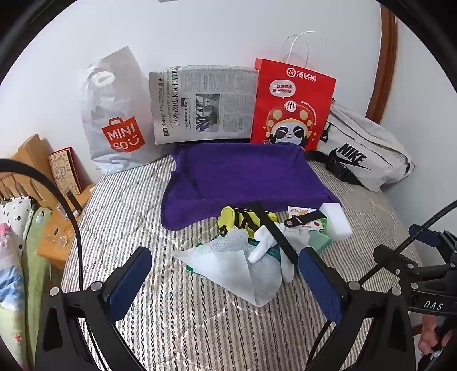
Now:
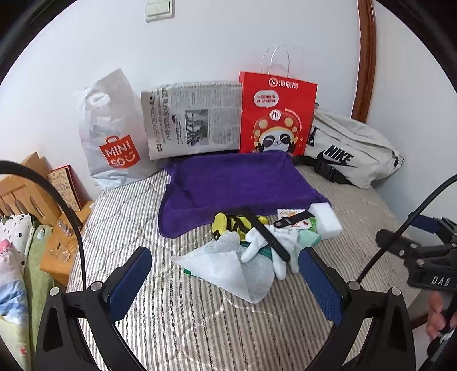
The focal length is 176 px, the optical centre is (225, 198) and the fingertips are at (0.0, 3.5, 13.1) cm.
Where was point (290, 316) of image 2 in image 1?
[294, 321]
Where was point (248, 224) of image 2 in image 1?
[257, 220]
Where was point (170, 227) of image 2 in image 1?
[173, 219]
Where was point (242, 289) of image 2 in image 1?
[248, 290]
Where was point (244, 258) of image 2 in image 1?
[252, 258]
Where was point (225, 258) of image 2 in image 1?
[232, 257]
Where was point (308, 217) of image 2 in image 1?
[319, 217]
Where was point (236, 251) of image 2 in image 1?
[244, 250]
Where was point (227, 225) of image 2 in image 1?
[235, 221]
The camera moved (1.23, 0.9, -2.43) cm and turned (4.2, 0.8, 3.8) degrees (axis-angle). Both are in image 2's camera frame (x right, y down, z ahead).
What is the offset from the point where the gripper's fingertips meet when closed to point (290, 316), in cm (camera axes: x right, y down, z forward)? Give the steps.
Match in image 1: (294, 321)
Lens distortion: too large to triangulate
Depth by eye ≈ 21.3 cm
Right of the camera ≈ 10.2 cm
Down from the camera ≈ 18.4 cm
Offset = (right, down, depth) − fingertips = (10.2, 18.4, 21.3) − (0.0, 3.5, 13.1) = (10.2, 14.9, 8.2) cm
If I closed now, would that point be between the fingertips? no
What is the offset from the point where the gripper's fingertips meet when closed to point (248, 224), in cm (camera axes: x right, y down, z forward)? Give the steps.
Match in image 1: (257, 220)
Lens distortion: small
With the camera's turn undone = (257, 220) rotated by (-4.2, -0.8, -3.8) degrees = (257, 231)
Disparity in x = 257 − 248 = 9 px, too small to triangulate
Depth by eye ≈ 30.8 cm
Right of the camera ≈ 4.2 cm
Down from the camera ≈ 4.6 cm
Offset = (right, down, depth) − fingertips = (4.2, 4.6, 30.8) − (0.0, 3.5, 13.1) = (4.2, 1.1, 17.7) cm
If I closed now, would that point be between the fingertips? no
